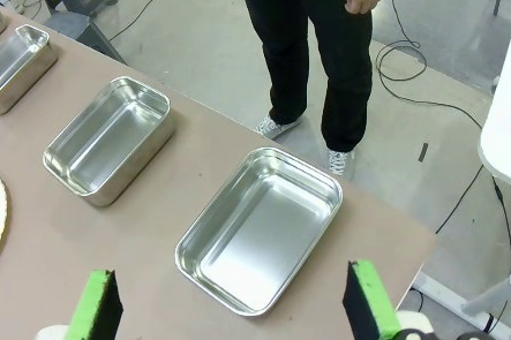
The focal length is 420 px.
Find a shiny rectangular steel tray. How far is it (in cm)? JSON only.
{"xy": [252, 239], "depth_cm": 50.5}
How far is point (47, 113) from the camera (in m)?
0.701
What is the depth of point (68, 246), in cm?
55.4
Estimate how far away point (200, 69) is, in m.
1.955
